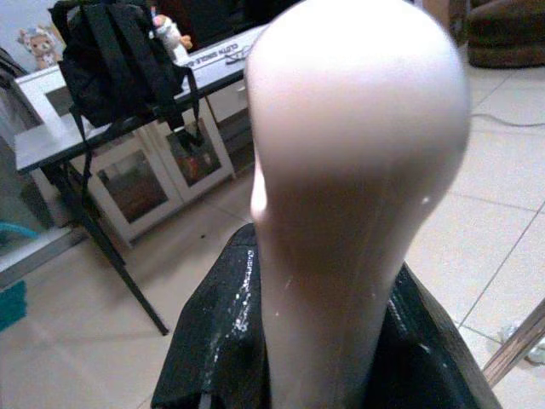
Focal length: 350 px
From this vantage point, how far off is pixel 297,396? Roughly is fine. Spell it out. Six centimetres
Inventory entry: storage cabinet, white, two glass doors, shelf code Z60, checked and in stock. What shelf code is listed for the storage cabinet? The shelf code listed for the storage cabinet is Z60.
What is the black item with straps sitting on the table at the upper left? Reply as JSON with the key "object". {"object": "backpack"}
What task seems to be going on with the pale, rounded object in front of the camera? Holding it up close to the camera
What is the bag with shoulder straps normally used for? Carrying belongings
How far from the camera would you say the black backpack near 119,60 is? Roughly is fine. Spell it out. Seventy-four centimetres
